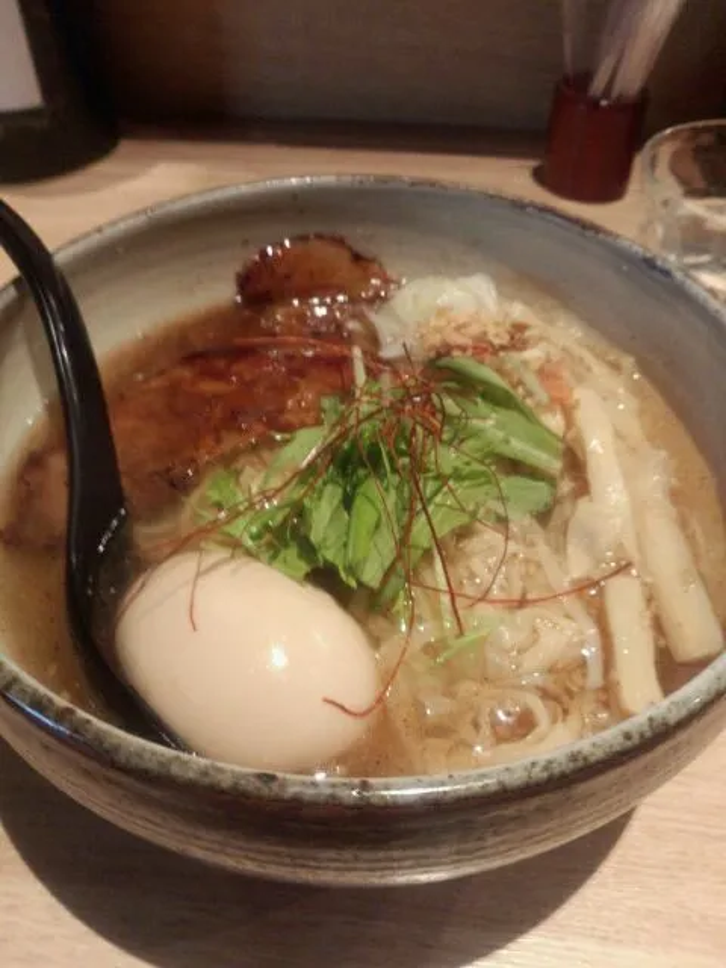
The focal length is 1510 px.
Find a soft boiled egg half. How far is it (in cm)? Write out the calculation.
Location: (247, 663)
Endpoints: (126, 602), (368, 723)
Size in pixels = sqrt((368 - 126)**2 + (723 - 602)**2) = 271 px
Actual size ~ 5.7 cm
Distance from the camera = focal length * actual size / size in pixels = 1510 * 5.7 / 271 = 31.8 cm
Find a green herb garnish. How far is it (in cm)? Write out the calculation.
Location: (392, 478)
Endpoints: (217, 536), (543, 424)
Size in pixels = sqrt((543 - 217)**2 + (536 - 424)**2) = 345 px
Actual size ~ 8.1 cm
Distance from the camera = focal length * actual size / size in pixels = 1510 * 8.1 / 345 = 35.5 cm
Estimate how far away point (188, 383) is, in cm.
39.0
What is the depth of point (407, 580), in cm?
33.9
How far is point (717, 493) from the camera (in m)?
0.353
